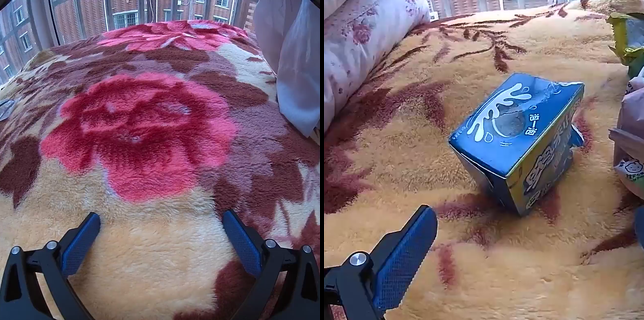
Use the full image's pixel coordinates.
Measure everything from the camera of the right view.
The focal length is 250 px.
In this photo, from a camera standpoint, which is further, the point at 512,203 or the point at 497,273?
the point at 512,203

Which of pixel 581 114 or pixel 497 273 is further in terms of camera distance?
pixel 581 114

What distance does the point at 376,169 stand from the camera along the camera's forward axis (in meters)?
0.218

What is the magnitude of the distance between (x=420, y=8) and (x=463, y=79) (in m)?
0.296

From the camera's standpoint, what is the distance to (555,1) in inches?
21.27

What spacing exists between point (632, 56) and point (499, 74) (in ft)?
0.450

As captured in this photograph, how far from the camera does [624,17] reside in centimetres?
17.3

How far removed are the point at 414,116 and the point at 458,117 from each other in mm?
54

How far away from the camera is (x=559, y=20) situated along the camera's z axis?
364mm

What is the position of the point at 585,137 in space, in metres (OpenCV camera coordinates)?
(0.079, -0.017, 0.184)

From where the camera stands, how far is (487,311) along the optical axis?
0.347 feet

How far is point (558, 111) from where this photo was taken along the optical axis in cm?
13.8

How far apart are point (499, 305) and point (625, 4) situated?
514mm

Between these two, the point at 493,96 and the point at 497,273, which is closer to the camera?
the point at 497,273

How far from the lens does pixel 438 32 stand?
0.393m

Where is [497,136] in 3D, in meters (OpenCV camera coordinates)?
(0.007, -0.013, 0.140)

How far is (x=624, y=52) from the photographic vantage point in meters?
0.175
